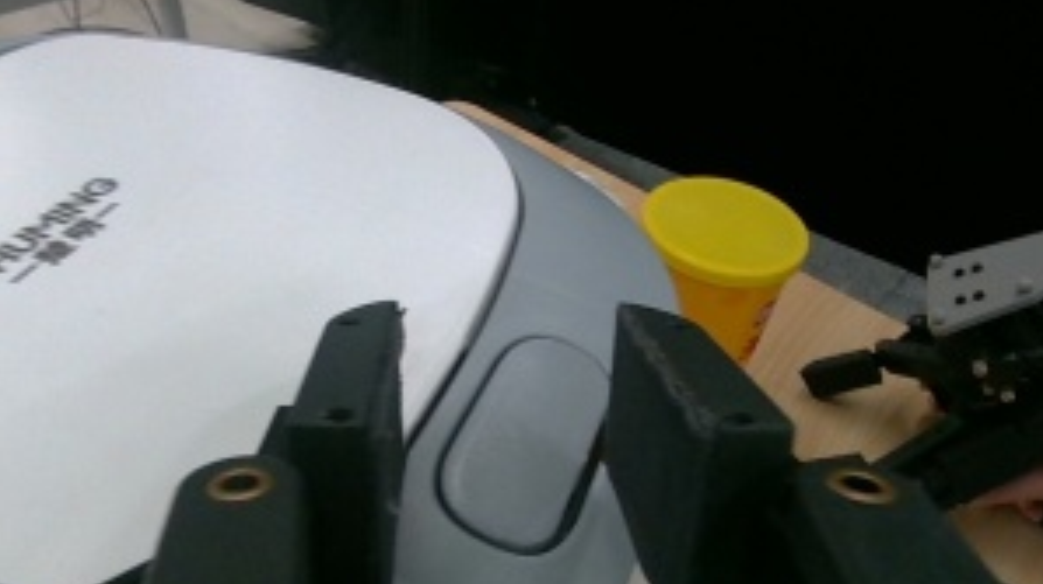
white glossy lid panel position in the image:
(36, 309)
lid-release button pixel:
(523, 435)
